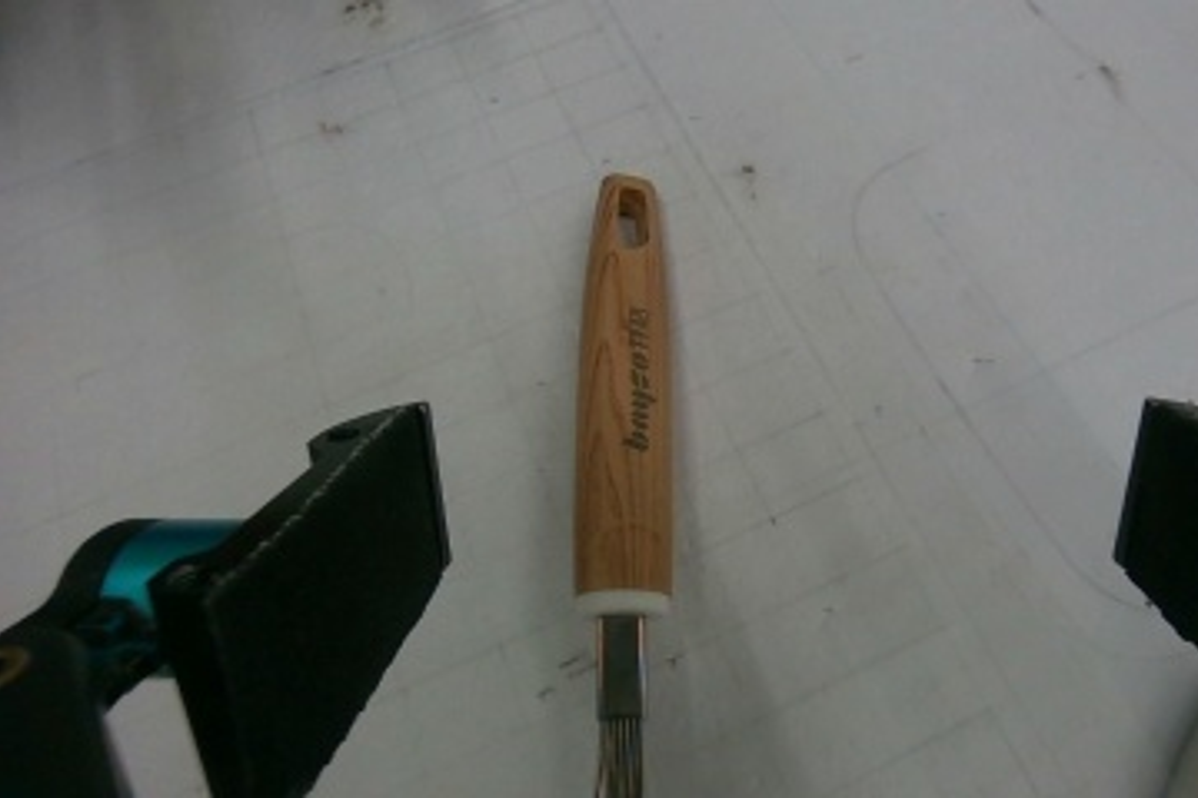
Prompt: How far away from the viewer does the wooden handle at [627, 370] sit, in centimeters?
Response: 17.4 cm

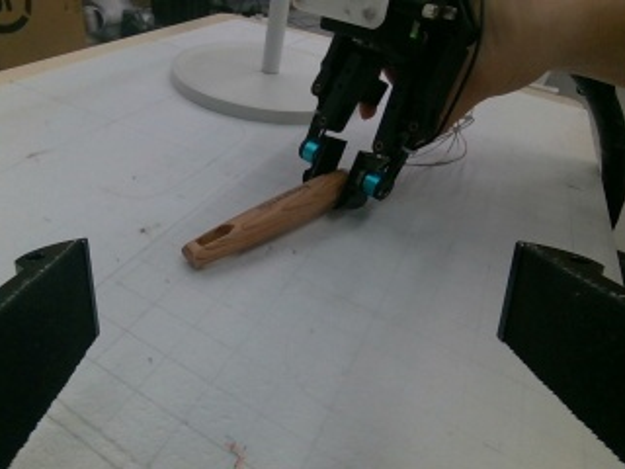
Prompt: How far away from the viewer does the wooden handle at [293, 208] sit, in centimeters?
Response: 25.9 cm

